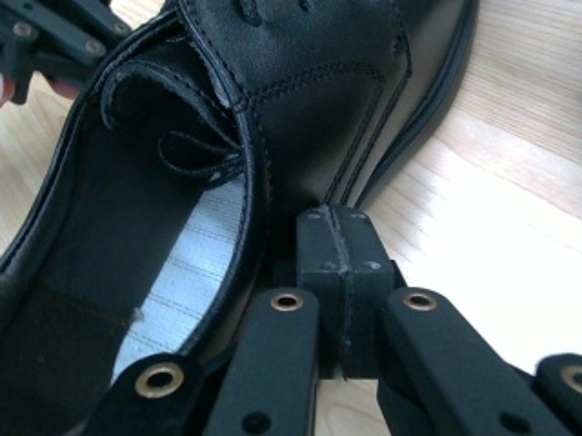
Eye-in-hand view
Work out how far point (x=142, y=188) is from the camera's viewpoint.
7.1 inches, roughly.
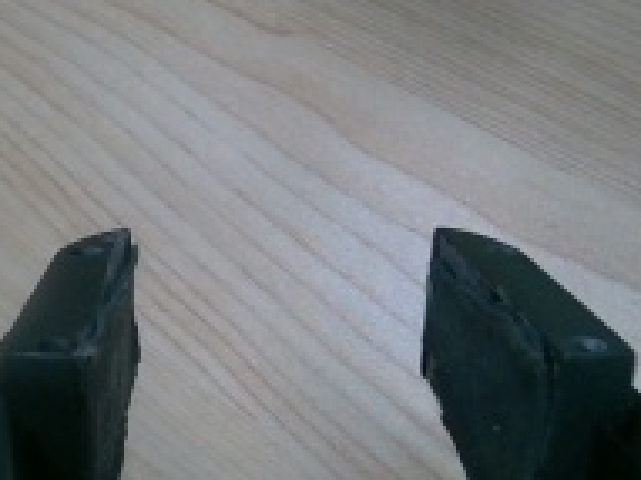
Work out how far point (x=159, y=471) is from the camera's viewpoint.
6.3 inches, roughly.
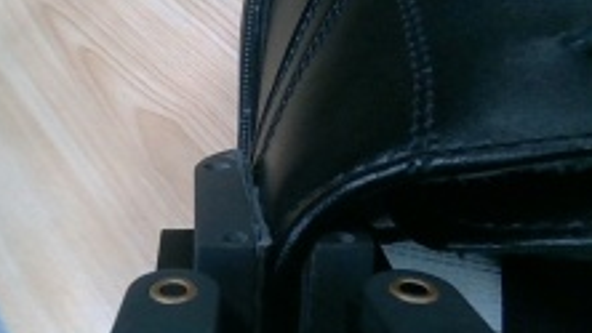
Work out how far point (x=430, y=139) is from the camera's viewpoint.
3.2 inches, roughly.
